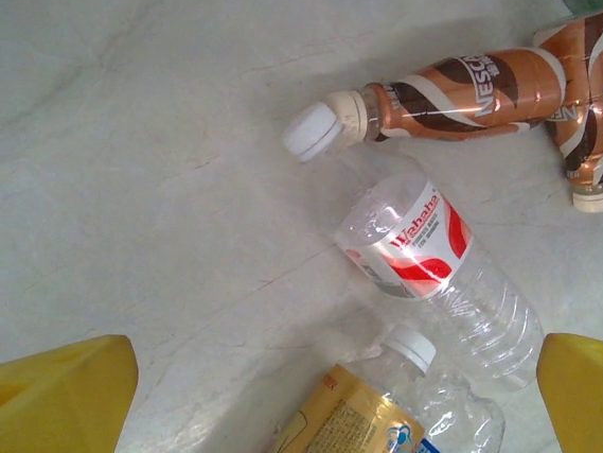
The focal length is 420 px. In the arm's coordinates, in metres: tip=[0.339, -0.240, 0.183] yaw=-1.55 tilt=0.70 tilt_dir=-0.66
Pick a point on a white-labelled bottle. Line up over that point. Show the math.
White-labelled bottle: pixel (379, 208)
Spot straight below the gripper: (201, 281)
Gap right in the picture: about 0.088 m
Gap up in the picture: about 0.040 m
Picture right, in the arm's axes = (cos(yaw), sin(yaw)) = (cos(-1.55), sin(-1.55)) = (0.021, -1.000)
Picture up, in the arm's axes = (-sin(yaw), cos(yaw)) = (1.000, 0.021)
Move = gap right * picture right + gap up * picture up = 0.088 * (0.021, -1.000) + 0.040 * (1.000, 0.021) = (0.042, -0.087) m
Target = tip + move = (0.339, -0.240) + (0.042, -0.087) = (0.381, -0.327) m
Distance to move = sqrt(0.042^2 + (-0.087)^2) = 0.097 m
Lined up to begin with (within 0.02 m)? 0.097 >= 0.02, so no
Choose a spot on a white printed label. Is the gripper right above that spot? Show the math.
White printed label: pixel (415, 261)
Spot straight below the gripper: (201, 281)
Gap right in the picture: about 0.102 m
Gap up in the picture: about 0.010 m
Picture right, in the arm's axes = (cos(yaw), sin(yaw)) = (cos(-1.55), sin(-1.55)) = (0.021, -1.000)
Picture up, in the arm's axes = (-sin(yaw), cos(yaw)) = (1.000, 0.021)
Move = gap right * picture right + gap up * picture up = 0.102 * (0.021, -1.000) + 0.010 * (1.000, 0.021) = (0.012, -0.102) m
Target = tip + move = (0.339, -0.240) + (0.012, -0.102) = (0.351, -0.342) m
Distance to move = sqrt(0.012^2 + (-0.102)^2) = 0.103 m
Lined up (within 0.02 m)? 0.103 >= 0.02, so no
